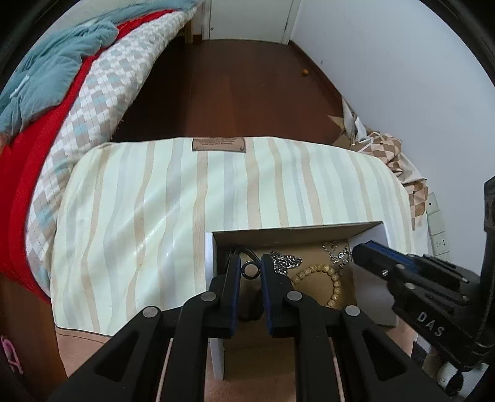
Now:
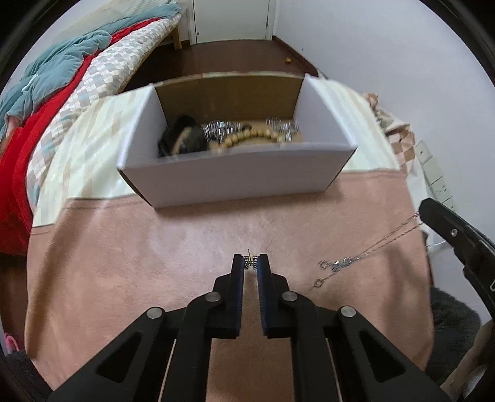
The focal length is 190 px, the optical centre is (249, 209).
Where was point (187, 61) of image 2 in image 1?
[197, 60]
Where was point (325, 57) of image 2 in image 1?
[346, 78]
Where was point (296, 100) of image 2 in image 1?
[362, 230]
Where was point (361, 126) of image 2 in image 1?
[400, 233]
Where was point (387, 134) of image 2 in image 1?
[402, 185]
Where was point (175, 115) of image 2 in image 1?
[231, 245]
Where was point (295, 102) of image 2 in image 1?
[360, 231]
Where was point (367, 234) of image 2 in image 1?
hidden
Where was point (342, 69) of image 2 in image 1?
[363, 96]
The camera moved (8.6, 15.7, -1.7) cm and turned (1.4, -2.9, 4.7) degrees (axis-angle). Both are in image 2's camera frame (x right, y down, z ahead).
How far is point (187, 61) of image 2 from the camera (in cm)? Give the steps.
Match in image 1: (197, 60)
Lens distortion: too large to triangulate
Depth ≈ 119.7 cm
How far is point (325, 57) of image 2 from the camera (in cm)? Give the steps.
Match in image 1: (346, 78)
Lens distortion: too large to triangulate
Depth ≈ 92.4 cm
